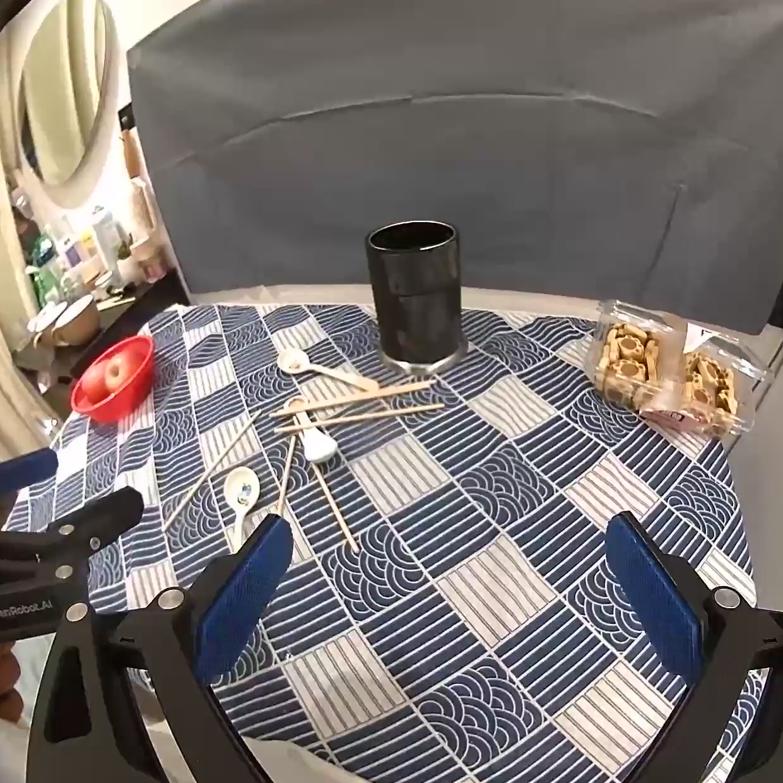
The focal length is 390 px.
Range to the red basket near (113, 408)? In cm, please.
41 cm
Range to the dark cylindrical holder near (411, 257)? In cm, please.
37 cm
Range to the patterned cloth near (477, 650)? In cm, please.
25 cm
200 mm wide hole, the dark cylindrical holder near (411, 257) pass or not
yes
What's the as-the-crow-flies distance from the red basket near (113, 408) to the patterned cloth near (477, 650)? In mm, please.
560 mm
